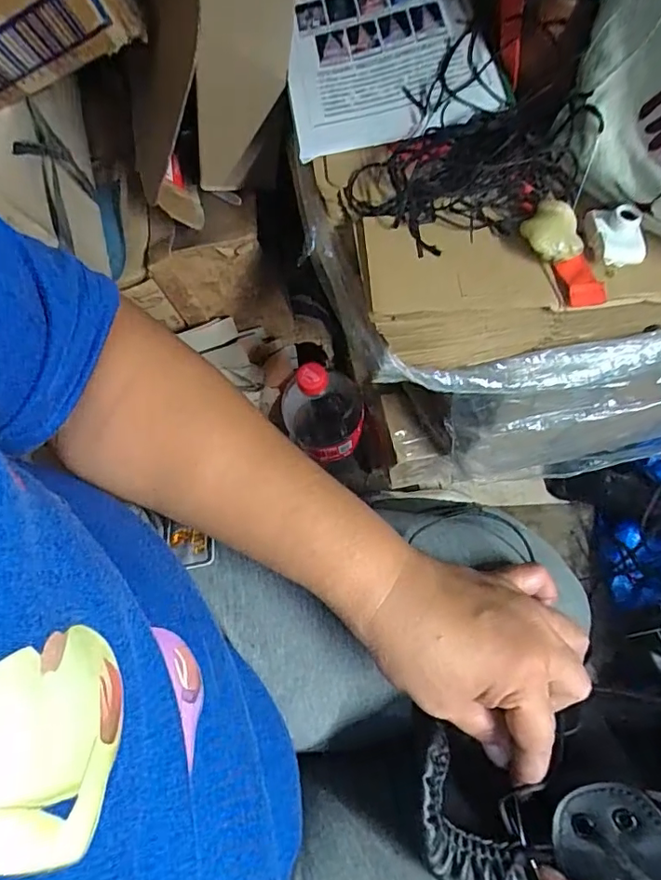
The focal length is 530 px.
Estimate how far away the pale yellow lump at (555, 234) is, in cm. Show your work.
Opposite edges: (539, 203), (579, 255)
Physical size: about 4.4 cm
Size in pixels = sqrt((579 - 539)^2 + (255 - 203)^2) = 66 px
Distance = focal length * physical size / size in pixels = 530 * 4.4 / 66 = 35.3 cm
